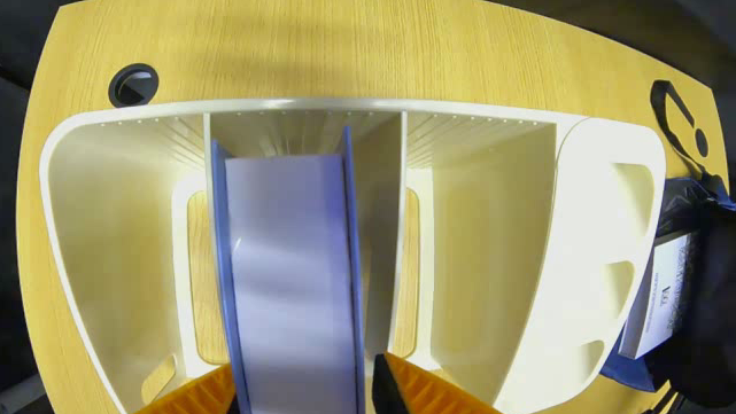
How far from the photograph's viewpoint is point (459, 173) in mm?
290

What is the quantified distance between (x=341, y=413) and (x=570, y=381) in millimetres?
206

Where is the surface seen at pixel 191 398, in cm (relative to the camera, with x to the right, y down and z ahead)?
(-5.8, 7.5, 9.7)

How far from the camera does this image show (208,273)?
31.5 centimetres

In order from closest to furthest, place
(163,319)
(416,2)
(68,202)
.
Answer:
(68,202)
(163,319)
(416,2)

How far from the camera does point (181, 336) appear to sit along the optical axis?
0.988ft

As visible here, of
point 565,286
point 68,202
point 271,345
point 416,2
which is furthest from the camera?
point 416,2

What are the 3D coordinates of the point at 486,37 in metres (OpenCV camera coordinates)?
(0.141, -0.219, 0.361)

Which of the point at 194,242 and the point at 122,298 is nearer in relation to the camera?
the point at 122,298

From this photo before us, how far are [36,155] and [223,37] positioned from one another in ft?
0.853

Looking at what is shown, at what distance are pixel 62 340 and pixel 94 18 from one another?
1.438ft

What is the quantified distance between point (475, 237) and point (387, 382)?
0.544 ft

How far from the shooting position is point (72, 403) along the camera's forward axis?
0.261 m

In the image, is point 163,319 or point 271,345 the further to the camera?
point 163,319

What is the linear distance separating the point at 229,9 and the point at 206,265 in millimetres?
311

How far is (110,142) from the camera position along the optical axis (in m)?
0.161

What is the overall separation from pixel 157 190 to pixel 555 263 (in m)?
0.299

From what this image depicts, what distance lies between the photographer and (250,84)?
32.5cm

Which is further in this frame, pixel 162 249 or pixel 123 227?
pixel 162 249

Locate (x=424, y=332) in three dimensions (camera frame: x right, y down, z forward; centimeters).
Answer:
(5.9, 14.1, 34.1)

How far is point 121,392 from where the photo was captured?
164 mm

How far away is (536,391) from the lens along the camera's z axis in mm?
206

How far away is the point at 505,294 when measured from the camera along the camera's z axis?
0.215 metres
